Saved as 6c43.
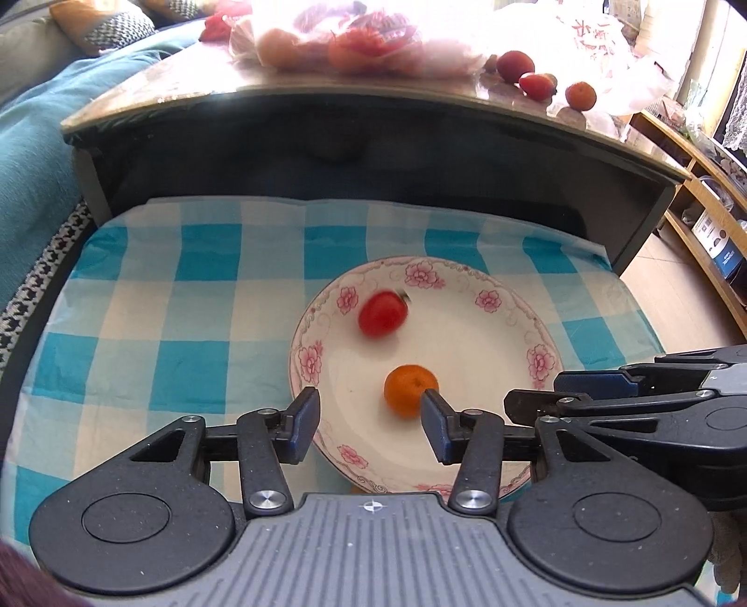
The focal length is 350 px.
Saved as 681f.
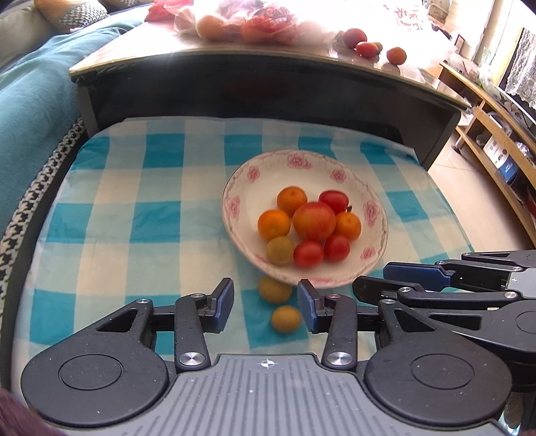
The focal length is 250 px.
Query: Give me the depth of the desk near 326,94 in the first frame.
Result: 7.8 inches.
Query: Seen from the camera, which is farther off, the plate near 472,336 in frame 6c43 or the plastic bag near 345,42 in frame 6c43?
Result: The plate.
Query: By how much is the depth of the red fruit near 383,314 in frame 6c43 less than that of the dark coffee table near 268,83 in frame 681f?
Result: 2.1 inches.
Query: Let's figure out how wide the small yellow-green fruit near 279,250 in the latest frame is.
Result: 1.0 inches.
